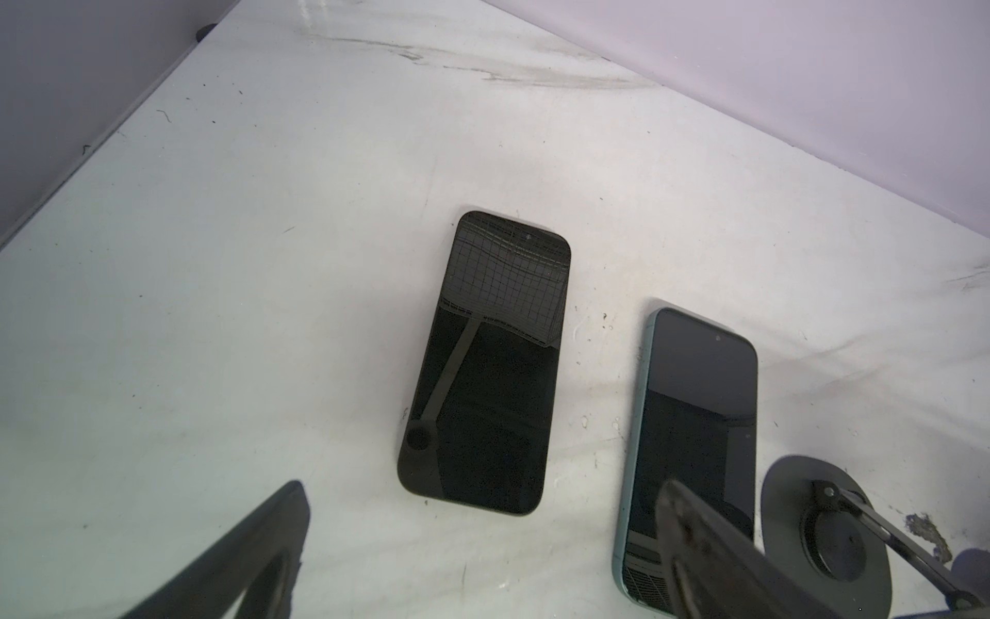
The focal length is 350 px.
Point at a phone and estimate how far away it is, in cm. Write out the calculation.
Pixel: (476, 439)
Opposite edges: (464, 503), (520, 223)
Size in pixels = sqrt((520 - 464)^2 + (503 - 223)^2) = 286 px
Real size ≈ 14.8 cm
Depth = focal length * real size / size in pixels = 350 * 14.8 / 286 = 18.1 cm
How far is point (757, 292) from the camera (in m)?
0.25
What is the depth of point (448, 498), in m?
0.17
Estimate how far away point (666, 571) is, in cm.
9.2
